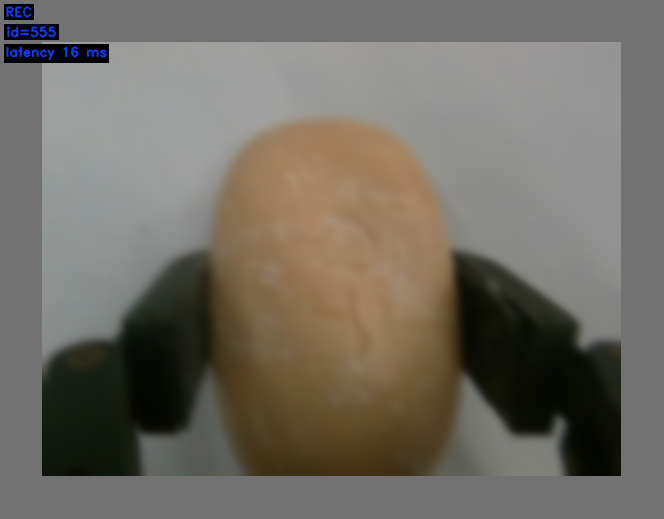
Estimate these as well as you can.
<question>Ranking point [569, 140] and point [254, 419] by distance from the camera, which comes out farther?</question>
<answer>When point [569, 140] and point [254, 419] are compared by camera distance, the farther is point [569, 140].</answer>
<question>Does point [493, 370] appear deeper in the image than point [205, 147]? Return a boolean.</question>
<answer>false</answer>
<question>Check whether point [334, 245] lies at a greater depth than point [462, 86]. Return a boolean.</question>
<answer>false</answer>
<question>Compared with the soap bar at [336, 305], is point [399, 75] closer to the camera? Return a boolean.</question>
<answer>false</answer>
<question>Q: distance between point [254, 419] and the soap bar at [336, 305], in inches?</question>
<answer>From point [254, 419] to the soap bar at [336, 305] it is 1.0 inches.</answer>
